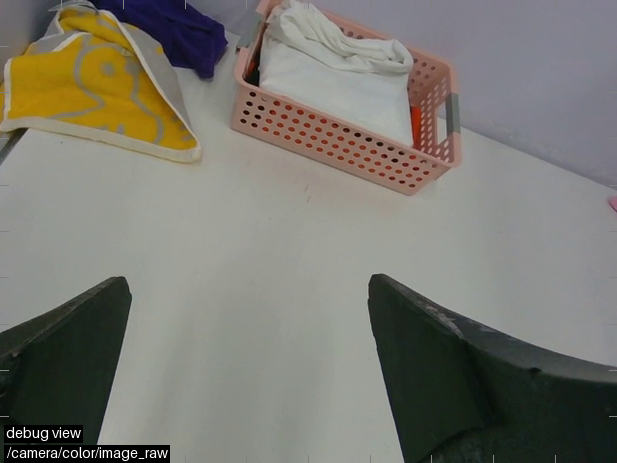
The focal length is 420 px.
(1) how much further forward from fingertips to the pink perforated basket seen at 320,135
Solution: 33.7 cm
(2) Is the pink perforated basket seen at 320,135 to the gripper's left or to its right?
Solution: right
